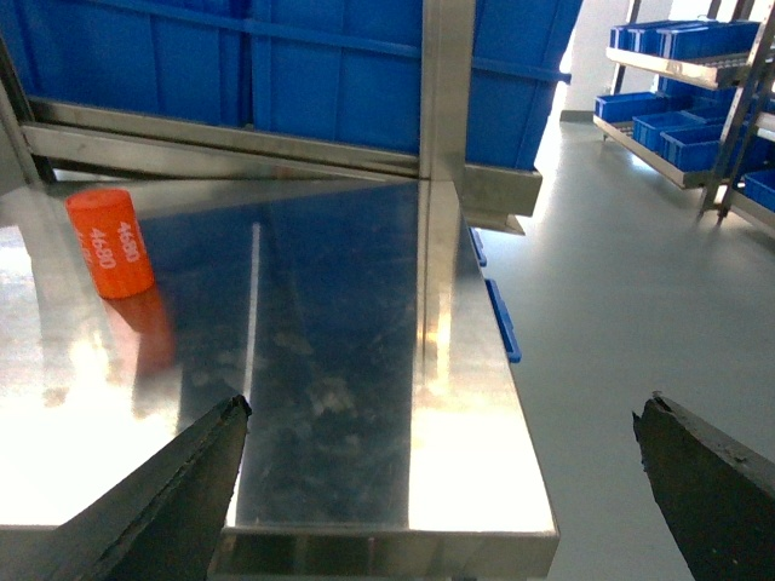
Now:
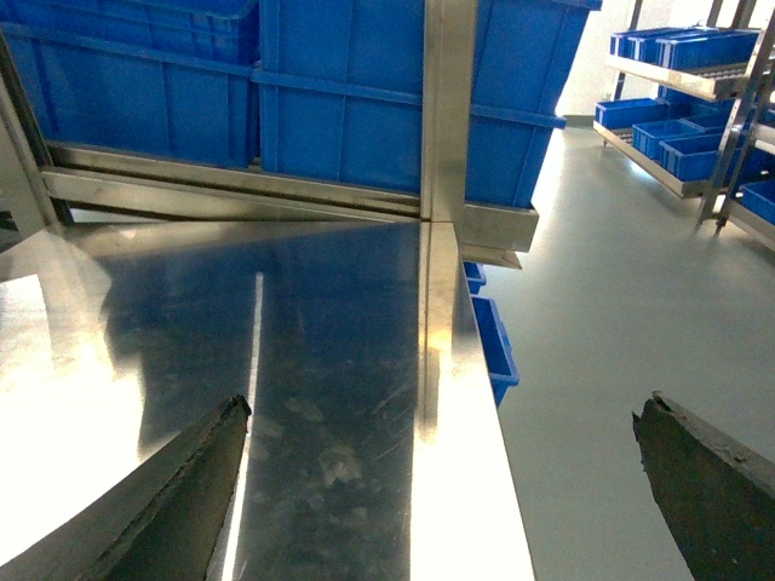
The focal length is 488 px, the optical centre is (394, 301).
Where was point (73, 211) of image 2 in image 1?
[55, 171]
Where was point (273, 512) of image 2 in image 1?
[254, 440]
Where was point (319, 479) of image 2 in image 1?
[306, 409]
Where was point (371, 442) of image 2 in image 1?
[365, 374]
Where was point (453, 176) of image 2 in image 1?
[453, 132]
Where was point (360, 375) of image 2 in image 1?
[354, 314]
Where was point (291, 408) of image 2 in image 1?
[278, 343]
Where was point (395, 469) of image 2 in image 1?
[392, 399]
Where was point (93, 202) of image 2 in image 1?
[77, 160]
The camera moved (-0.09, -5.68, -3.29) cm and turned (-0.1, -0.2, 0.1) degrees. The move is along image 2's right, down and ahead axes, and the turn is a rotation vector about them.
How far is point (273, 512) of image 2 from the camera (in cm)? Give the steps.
Match in image 1: (254, 440)
Lens distortion: small
Corrected for the turn = (254, 440) rotated by (0.1, 0.2, -0.1) degrees = (256, 439)
Disparity in y = 439 - 512 = -73 px
Pixels from centre = 439 - 301 = 138 px
Depth = (focal length * move down - pixels from centre * move ahead) / disparity = (488 * (-5.68) - 138 * (-3.29)) / (-73) = (-2771.84 - (-454.02)) / (-73) = -2317.82 / (-73) = 31.8 cm
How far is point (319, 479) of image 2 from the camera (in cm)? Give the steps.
Match in image 1: (306, 409)
Lens distortion: small
Corrected for the turn = (306, 409) rotated by (0.1, 0.2, -0.1) degrees = (308, 408)
Disparity in y = 408 - 479 = -71 px
Pixels from centre = 408 - 301 = 107 px
Depth = (focal length * move down - pixels from centre * move ahead) / disparity = (488 * (-5.68) - 107 * (-3.29)) / (-71) = (-2771.84 - (-352.03)) / (-71) = -2419.81 / (-71) = 34.1 cm
